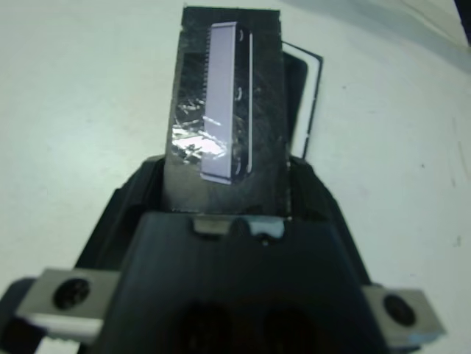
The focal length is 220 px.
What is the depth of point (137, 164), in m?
0.145
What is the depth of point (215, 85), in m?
0.105
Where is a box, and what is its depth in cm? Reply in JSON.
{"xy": [226, 167], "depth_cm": 9.4}
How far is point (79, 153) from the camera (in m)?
0.141
